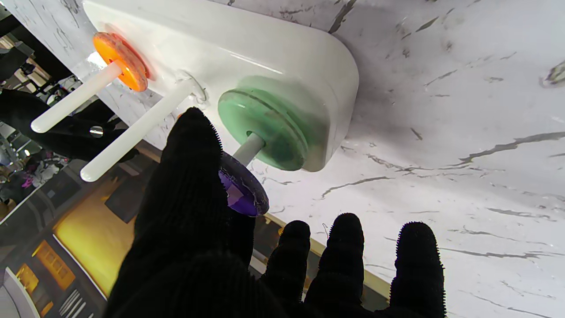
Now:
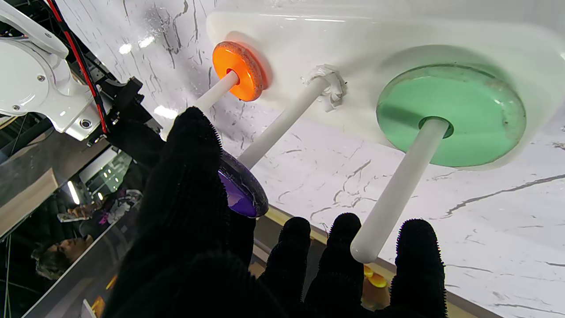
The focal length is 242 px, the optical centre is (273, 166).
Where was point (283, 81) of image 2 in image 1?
[163, 77]
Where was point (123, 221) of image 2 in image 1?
[50, 184]
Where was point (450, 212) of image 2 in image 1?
[323, 196]
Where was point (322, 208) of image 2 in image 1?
hidden
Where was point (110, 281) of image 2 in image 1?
[37, 249]
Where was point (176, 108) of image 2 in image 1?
[93, 69]
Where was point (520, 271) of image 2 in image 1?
[371, 241]
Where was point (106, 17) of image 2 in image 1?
out of view
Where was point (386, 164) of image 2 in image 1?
hidden
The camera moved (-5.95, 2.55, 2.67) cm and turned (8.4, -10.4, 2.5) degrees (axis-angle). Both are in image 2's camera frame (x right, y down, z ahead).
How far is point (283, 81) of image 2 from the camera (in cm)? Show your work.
Same point in image 1: (163, 77)
Lens distortion: small
Corrected for the turn = (163, 77) rotated by (-8.4, 10.4, -2.5) degrees = (213, 123)
Disparity in x = 213 - 283 = -70 px
Pixels from centre = 213 - 273 = -60 px
Depth = (focal length * move right - pixels from centre * move ahead) / disparity = (242 * (-5.95) - (-60) * 2.67) / (-70) = (-1439.9 - (-160.2)) / (-70) = -1279.7 / (-70) = 18.3 cm
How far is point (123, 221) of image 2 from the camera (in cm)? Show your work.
Same point in image 1: (50, 184)
Lens distortion: small
Corrected for the turn = (50, 184) rotated by (-8.4, 10.4, -2.5) degrees = (118, 223)
Disparity in x = 118 - 123 = -5 px, too small to triangulate
Depth by eye ≈ 135.9 cm
